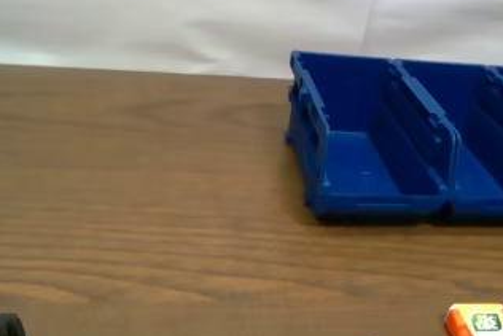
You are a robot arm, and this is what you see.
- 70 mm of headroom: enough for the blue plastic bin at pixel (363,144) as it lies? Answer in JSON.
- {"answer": false}
